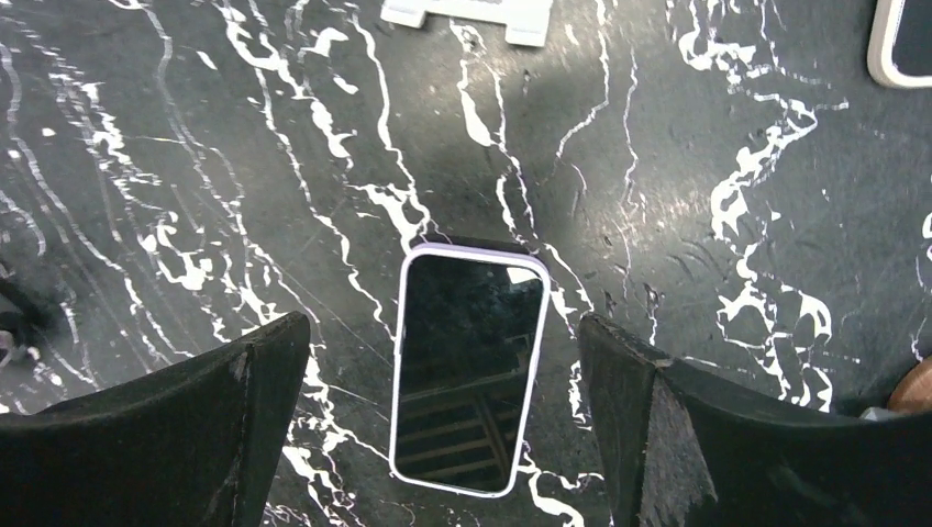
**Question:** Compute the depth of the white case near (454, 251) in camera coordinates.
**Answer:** It's roughly 23.6 centimeters from the lens.

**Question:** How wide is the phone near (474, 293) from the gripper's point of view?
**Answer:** Roughly 7.6 centimeters.

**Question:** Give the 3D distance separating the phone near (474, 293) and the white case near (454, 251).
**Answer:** 2.4 centimeters or so.

